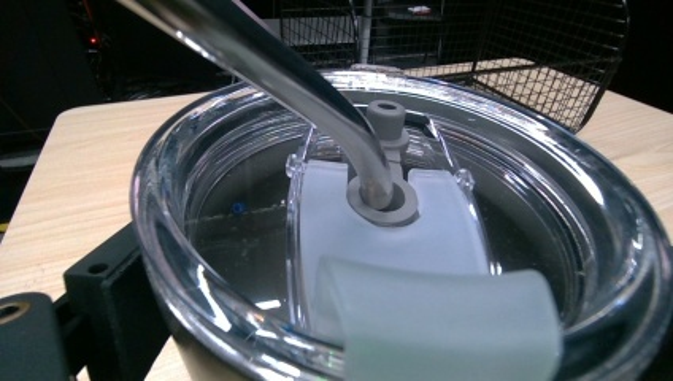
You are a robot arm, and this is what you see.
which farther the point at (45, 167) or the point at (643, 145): The point at (643, 145)
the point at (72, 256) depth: 25.5 centimetres
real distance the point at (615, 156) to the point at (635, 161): 2.1 centimetres
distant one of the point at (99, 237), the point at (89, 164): The point at (89, 164)
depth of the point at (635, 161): 40.8 centimetres
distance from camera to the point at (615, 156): 41.5 centimetres
